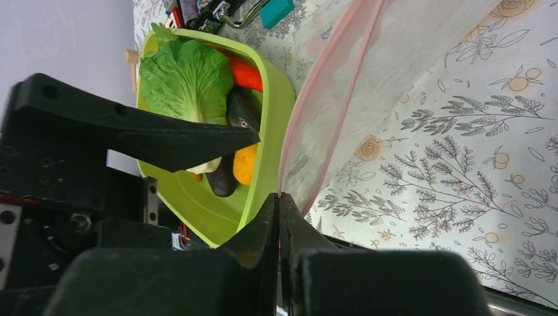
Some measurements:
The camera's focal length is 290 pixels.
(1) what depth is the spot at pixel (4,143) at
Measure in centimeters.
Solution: The depth is 12.7 centimeters.
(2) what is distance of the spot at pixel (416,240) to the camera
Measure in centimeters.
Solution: Roughly 28.9 centimeters.
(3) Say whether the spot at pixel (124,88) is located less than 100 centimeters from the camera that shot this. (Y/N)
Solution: Y.
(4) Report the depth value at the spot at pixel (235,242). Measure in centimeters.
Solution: It's 8.2 centimeters away.
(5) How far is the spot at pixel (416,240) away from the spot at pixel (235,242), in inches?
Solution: Close to 10.4 inches.
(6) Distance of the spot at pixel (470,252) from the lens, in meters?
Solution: About 0.257 meters.
